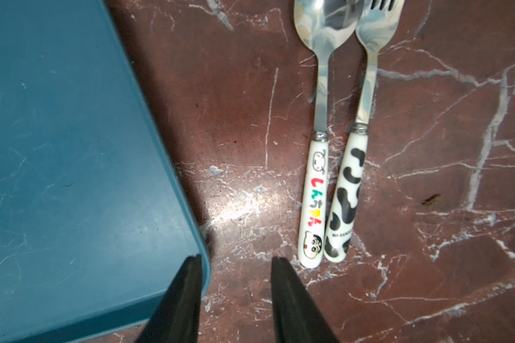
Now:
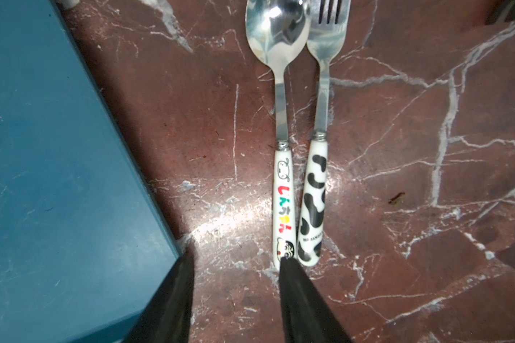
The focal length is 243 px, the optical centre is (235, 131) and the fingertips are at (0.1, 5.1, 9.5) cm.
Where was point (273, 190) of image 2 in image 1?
[304, 182]
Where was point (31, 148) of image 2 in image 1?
[54, 119]
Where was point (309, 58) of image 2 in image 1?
[356, 46]
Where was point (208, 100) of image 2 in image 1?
[244, 82]
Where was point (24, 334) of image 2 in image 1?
[34, 309]
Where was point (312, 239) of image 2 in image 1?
[342, 235]
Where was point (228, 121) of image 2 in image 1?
[264, 107]
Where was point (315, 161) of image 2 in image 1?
[353, 155]
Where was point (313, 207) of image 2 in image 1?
[347, 202]
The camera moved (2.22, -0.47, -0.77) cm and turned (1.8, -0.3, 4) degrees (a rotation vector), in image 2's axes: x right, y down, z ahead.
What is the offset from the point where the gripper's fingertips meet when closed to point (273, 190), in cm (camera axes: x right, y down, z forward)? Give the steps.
Match in image 1: (304, 182)
Lens distortion: small
Without the rotation = (304, 182) rotated by (-1.8, 0.3, -4) degrees = (310, 185)
Shift in x = 310 - 273 = 37 px
Pixels from centre = 310 - 235 = 75 px
Depth = (focal length * move right - pixels from centre * move ahead) / shift = (243 * 2.22 - 75 * (-0.77)) / 37 = (539.46 - (-57.75)) / 37 = 597.21 / 37 = 16.1 cm
Right of the camera ~ 2.5 cm
Down from the camera ~ 3.6 cm
From the fingertips = (right, down, depth) - fingertips = (2.5, 3.6, 16.1) - (0.1, 5.1, 9.5) = (2.4, -1.5, 6.6) cm
If I closed now, would that point be between the fingertips? no
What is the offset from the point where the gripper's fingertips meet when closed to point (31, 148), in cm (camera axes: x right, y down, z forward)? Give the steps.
Match in image 1: (54, 119)
Lens distortion: small
Without the rotation = (54, 119) rotated by (-1.8, 0.3, -4) degrees = (56, 139)
Shift in x = 56 - 31 = 25 px
Pixels from centre = 56 - 235 = -179 px
Depth = (focal length * move right - pixels from centre * move ahead) / shift = (243 * 2.22 - (-179) * (-0.77)) / 25 = (539.46 - 137.83) / 25 = 401.63 / 25 = 16.1 cm
Right of the camera = (x - centre x) * depth / focal length = (31 - 235) * 16.1 / 243 = -13.5 cm
Down from the camera = (y - centre y) * depth / focal length = (148 - 131) * 16.1 / 243 = 1.1 cm
From the fingertips = (right, down, depth) - fingertips = (-13.5, 1.1, 16.1) - (0.1, 5.1, 9.5) = (-13.6, -4.0, 6.6) cm
If I closed now, would that point be between the fingertips? no
